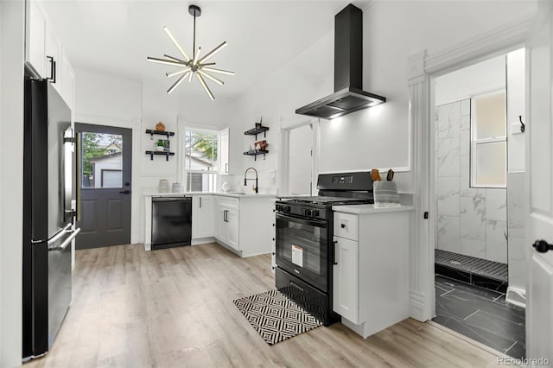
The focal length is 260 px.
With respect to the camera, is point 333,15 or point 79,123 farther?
point 79,123

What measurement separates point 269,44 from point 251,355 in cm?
342

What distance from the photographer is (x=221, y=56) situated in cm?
376

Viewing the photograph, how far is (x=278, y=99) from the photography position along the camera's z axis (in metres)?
4.13

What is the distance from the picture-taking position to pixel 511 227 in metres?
2.44

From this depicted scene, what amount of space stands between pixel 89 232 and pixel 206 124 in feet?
9.19

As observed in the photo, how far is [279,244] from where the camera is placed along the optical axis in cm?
258

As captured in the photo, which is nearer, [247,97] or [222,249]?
[222,249]

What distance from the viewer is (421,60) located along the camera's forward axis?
2.11 m

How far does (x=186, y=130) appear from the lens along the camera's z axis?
5199 millimetres

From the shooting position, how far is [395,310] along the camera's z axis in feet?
6.65

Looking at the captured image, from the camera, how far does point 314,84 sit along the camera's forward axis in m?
3.35

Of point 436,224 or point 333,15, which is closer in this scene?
point 333,15

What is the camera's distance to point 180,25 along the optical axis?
302cm

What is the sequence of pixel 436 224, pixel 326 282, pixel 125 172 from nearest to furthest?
pixel 326 282 → pixel 436 224 → pixel 125 172

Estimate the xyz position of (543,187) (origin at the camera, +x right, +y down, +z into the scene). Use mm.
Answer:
(1100, 12, 1076)

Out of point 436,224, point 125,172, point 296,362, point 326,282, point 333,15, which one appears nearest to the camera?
point 296,362

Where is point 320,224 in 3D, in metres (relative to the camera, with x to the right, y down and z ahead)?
(0.34, 0.31, 2.02)

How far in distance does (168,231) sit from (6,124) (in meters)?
3.07

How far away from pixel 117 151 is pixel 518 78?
5.49 meters

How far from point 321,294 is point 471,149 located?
3.03 metres

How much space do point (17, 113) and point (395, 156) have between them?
105 inches

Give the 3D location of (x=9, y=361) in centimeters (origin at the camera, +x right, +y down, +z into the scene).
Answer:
(-153, 102, 150)
